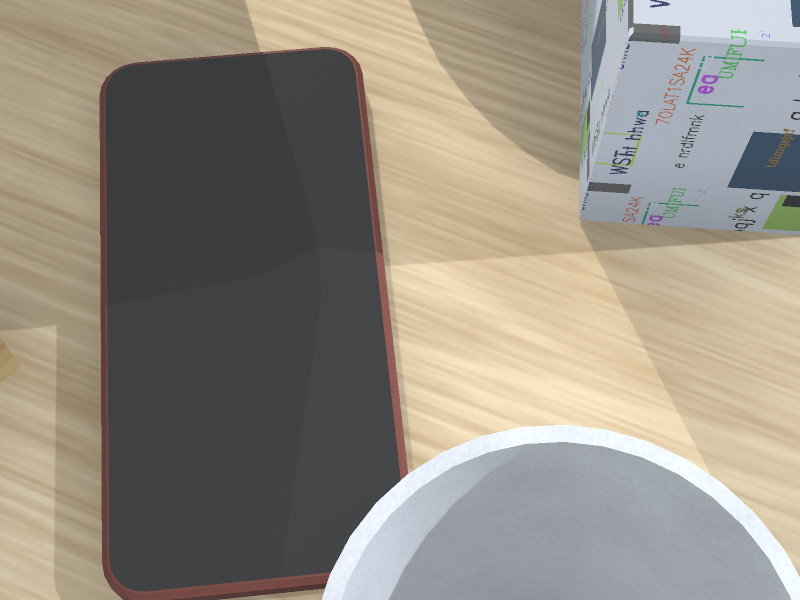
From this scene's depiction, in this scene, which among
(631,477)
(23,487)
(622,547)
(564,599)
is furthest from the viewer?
(23,487)

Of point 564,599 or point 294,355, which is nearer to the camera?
point 564,599

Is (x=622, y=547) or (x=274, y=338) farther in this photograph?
(x=274, y=338)

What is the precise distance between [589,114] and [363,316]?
3.08 inches

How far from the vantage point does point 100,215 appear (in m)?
0.324

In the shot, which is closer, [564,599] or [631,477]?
[631,477]

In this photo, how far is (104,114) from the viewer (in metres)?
0.335

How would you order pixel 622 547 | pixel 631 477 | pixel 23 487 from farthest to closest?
pixel 23 487 > pixel 622 547 > pixel 631 477

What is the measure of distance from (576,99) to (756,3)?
88mm

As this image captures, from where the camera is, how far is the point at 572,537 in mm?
240

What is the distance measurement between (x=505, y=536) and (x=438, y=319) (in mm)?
89

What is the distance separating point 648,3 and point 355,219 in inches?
3.76

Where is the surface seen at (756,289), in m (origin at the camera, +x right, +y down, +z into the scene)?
(0.091, -0.003, 0.323)

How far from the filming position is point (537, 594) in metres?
0.267

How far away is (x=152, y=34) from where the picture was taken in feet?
1.169

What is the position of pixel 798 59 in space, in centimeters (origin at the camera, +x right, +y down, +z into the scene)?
(8.3, -5.0, 26.3)

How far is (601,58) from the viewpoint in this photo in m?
0.305

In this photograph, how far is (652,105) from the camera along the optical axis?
0.282 m

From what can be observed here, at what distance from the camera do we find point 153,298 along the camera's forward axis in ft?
1.023

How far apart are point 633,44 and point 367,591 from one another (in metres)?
0.126

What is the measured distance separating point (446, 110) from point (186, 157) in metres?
0.072

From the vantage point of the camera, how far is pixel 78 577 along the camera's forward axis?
0.290 m

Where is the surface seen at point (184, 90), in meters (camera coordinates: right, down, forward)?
(-0.058, -0.056, 0.338)
